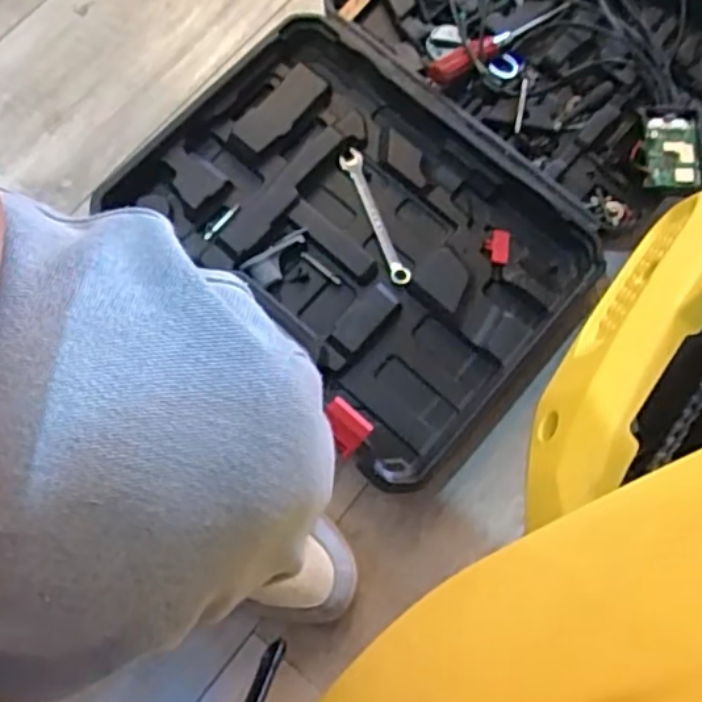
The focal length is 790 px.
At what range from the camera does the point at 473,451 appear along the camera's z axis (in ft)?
2.504

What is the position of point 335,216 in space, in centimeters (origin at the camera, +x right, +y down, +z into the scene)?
(-1.6, -13.9, 80.4)

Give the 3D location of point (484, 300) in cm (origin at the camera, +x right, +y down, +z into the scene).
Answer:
(13.2, -5.1, 78.2)

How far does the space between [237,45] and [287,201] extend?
201 mm

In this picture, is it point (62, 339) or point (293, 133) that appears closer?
point (62, 339)

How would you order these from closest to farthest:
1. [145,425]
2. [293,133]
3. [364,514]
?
[145,425]
[364,514]
[293,133]

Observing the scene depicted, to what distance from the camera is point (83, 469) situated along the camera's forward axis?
204mm

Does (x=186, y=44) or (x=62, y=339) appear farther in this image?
(x=186, y=44)

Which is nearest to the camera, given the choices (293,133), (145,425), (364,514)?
(145,425)

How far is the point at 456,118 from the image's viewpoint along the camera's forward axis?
0.799 meters

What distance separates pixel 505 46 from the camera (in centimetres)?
84.0

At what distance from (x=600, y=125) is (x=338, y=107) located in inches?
11.07

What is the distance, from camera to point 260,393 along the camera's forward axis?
230 millimetres

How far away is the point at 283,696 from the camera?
0.706 metres

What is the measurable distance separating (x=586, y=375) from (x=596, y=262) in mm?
297

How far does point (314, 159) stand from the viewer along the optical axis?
81.2cm

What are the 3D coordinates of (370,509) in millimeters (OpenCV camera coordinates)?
(18, 147, 748)

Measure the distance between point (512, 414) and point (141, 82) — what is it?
0.524 m

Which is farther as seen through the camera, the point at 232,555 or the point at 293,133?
the point at 293,133

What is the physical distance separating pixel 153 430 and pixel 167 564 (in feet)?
0.116

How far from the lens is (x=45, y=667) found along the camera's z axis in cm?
23.0

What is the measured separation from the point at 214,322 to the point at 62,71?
72.0 centimetres

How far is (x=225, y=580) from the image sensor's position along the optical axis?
22.9cm
